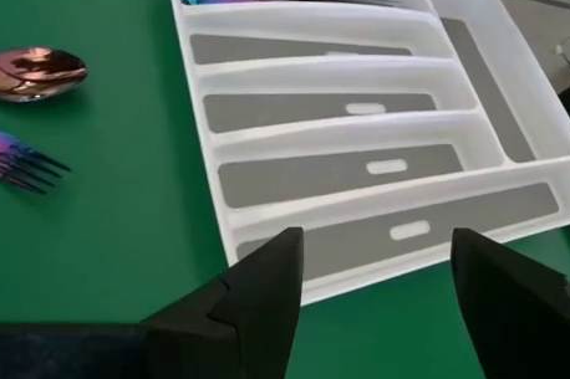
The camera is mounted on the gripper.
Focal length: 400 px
### Of two statements, 'the fork at pixel 10,162 is left of the centre' and 'the fork at pixel 10,162 is right of the centre', which is false, the first or the second?
the second

### Rejecting the object shown higher in the frame, which of the fork at pixel 10,162 or the spoon at pixel 24,75 would be chosen?
the fork

